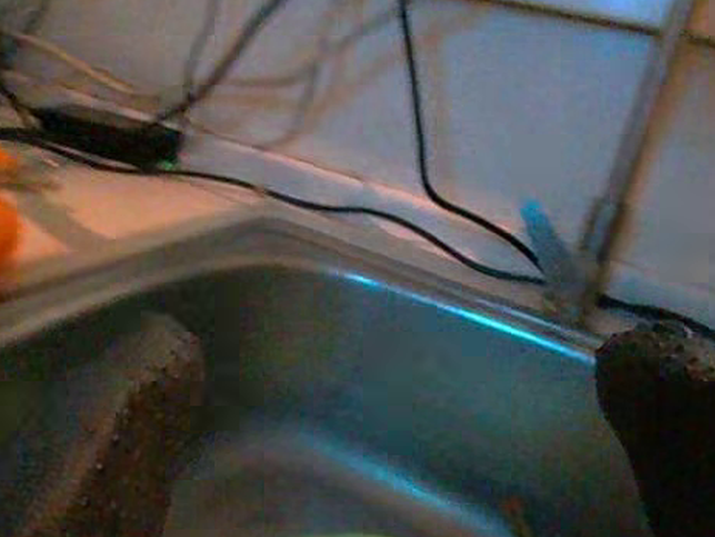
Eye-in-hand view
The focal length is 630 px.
point (643, 337) depth (inches) = 3.5
estimated depth of point (292, 81) (inches) = 21.2
further back: point (331, 216) or point (6, 355) = point (331, 216)
viewer distance to point (119, 218) (inches) = 18.7
distance between point (434, 246) and point (119, 218) (inches) = 9.9
camera-to-point (434, 246) distance (inches) = 20.6
